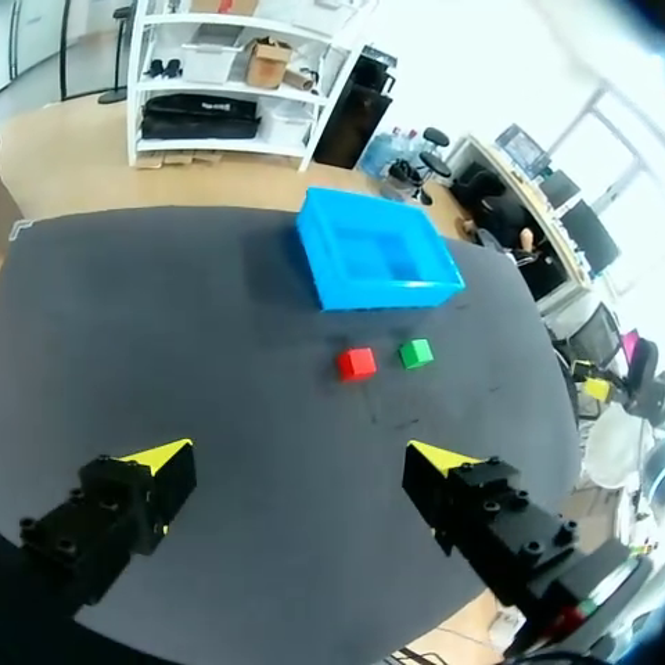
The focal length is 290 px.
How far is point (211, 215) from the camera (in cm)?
38.5
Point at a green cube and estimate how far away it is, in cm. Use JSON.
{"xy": [416, 353], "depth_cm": 35.5}
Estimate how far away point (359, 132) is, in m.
1.613
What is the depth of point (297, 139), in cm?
152.8
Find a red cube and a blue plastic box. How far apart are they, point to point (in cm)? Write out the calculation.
Red cube: pixel (358, 360), depth ~ 32.1 cm
Blue plastic box: pixel (376, 252), depth ~ 45.0 cm
Difference in the image plane ~ 17.6 cm
Depth difference = 45.0 - 32.1 = 12.9 cm
Straight-line distance = sqrt(difference in the image plane**2 + depth difference**2) = sqrt(17.6**2 + 12.9**2) = 21.8 cm
